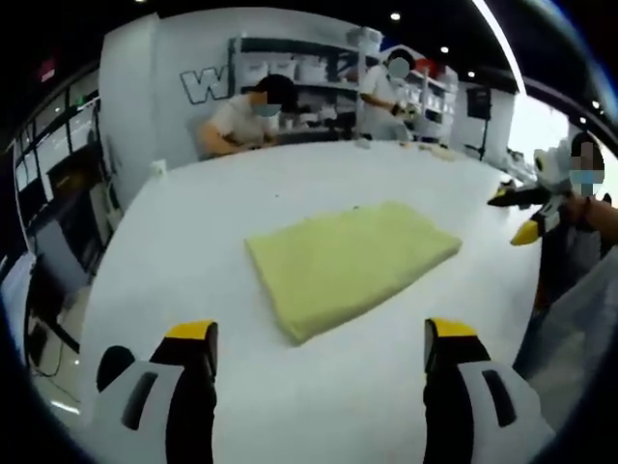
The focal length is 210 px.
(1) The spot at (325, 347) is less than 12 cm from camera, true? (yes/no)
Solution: No
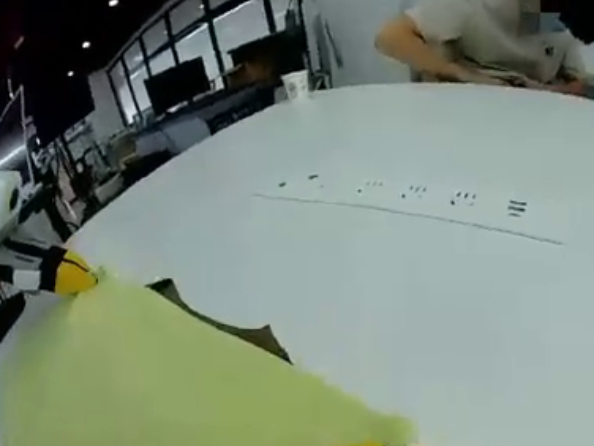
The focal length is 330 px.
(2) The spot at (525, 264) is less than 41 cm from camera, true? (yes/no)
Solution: Yes
